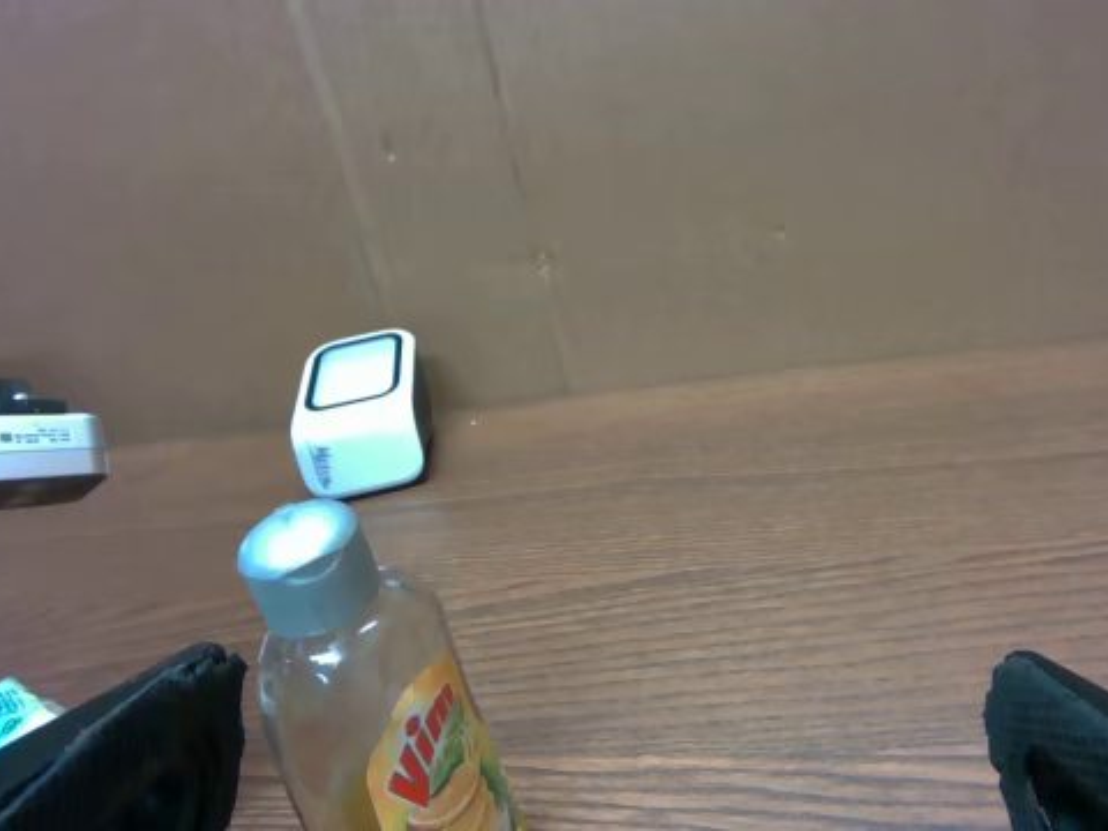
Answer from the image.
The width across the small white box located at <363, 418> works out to 9.5 centimeters.
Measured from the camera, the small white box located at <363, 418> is 53.6 centimeters away.
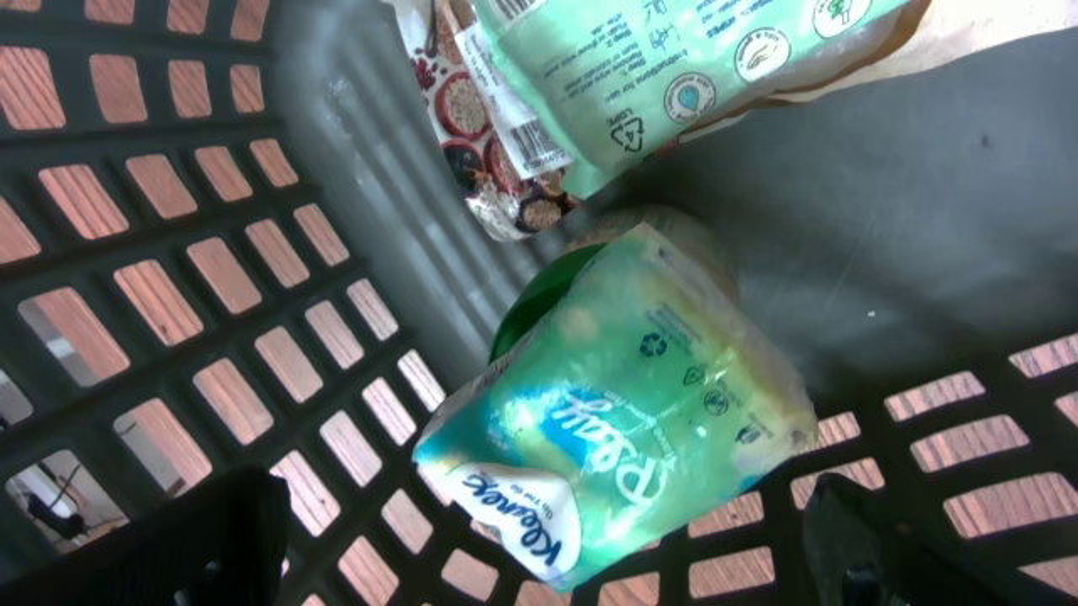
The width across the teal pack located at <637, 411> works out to 4.9 centimeters.
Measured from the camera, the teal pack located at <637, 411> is 10.5 centimeters away.
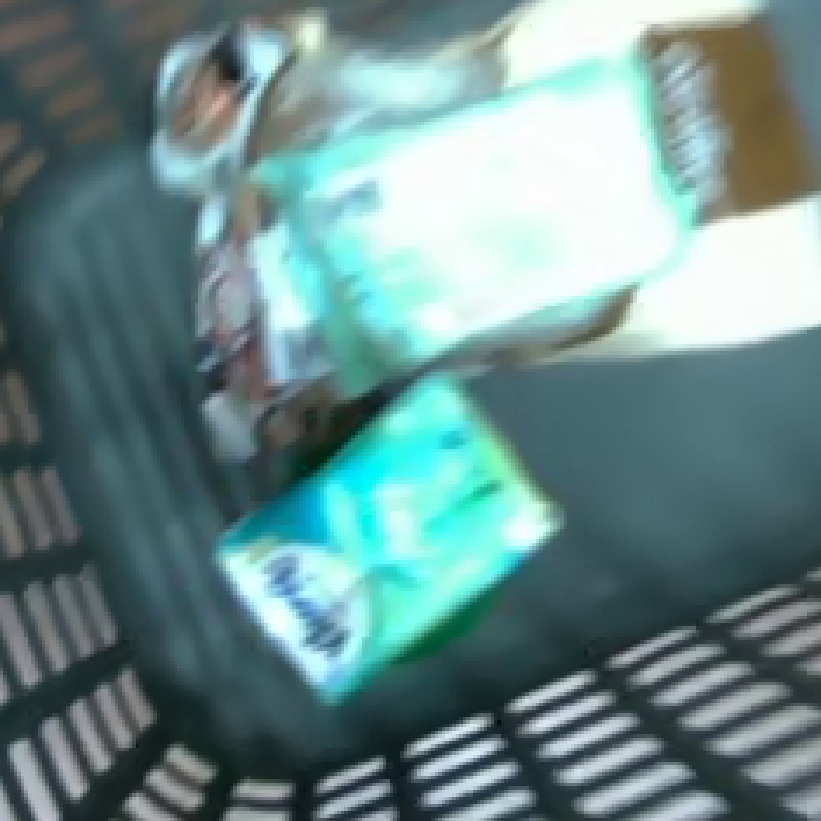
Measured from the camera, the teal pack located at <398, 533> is 28.5 centimeters away.
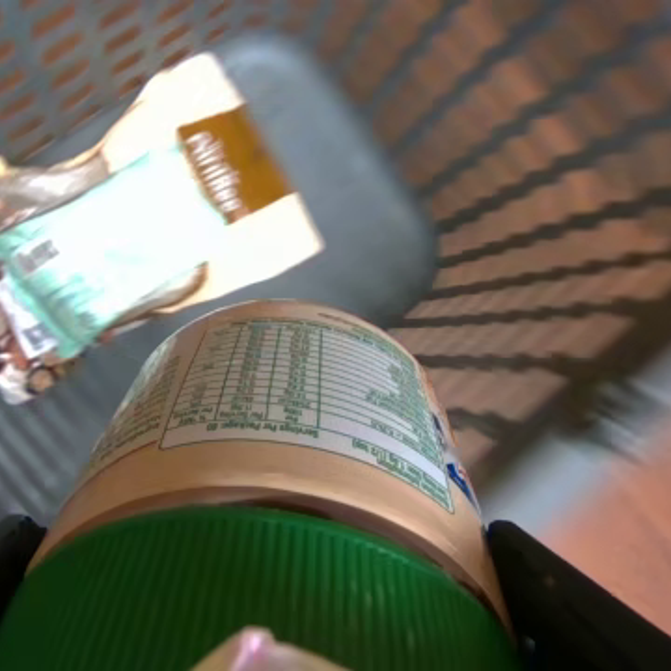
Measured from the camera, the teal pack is 35.1 centimeters away.
